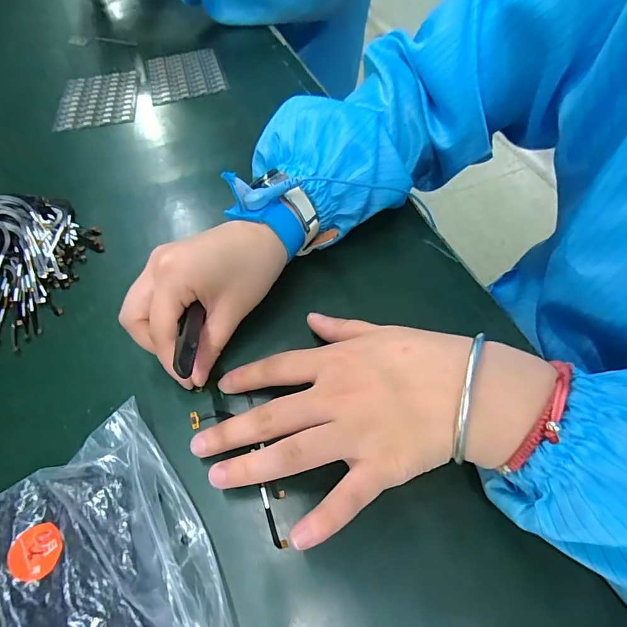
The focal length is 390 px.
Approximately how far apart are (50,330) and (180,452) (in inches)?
5.12

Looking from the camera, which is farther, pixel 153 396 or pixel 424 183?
pixel 424 183

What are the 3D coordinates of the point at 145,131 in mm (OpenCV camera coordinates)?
(-164, -176, 371)

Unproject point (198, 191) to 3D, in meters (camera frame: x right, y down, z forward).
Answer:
(-0.099, -0.104, 0.328)

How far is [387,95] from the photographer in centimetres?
27.8

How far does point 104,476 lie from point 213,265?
0.122 metres

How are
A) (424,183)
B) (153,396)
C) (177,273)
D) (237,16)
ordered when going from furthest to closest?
(237,16) > (424,183) > (153,396) > (177,273)

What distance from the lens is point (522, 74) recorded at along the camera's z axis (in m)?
0.241

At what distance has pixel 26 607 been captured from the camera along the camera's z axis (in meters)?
0.166

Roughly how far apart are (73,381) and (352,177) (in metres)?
0.221

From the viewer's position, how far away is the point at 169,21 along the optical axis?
512mm

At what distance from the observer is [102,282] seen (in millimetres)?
277

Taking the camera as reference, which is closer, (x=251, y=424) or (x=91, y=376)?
(x=251, y=424)

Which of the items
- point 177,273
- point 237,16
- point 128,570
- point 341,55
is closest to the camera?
point 128,570

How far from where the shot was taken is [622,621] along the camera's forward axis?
17.7 centimetres

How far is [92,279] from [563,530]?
0.305 m

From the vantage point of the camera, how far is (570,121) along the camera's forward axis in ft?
0.748

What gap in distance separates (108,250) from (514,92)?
0.298 meters

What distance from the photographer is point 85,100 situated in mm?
408

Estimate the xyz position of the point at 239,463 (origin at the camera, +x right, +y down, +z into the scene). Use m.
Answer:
(-0.036, 0.071, 0.184)

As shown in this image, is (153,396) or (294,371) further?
(153,396)

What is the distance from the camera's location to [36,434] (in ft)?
0.720

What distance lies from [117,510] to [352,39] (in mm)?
633
